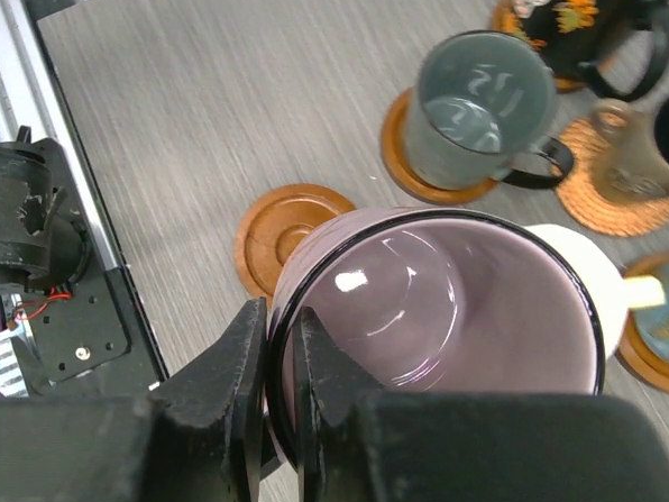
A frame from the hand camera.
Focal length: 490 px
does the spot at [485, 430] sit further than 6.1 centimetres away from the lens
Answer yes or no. no
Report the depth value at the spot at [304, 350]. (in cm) 9.9 centimetres
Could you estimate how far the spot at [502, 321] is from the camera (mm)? 162 millimetres
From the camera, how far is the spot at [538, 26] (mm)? 384 millimetres
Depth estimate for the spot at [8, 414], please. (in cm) 3.1 centimetres
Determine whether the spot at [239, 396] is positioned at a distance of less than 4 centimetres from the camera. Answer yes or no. no
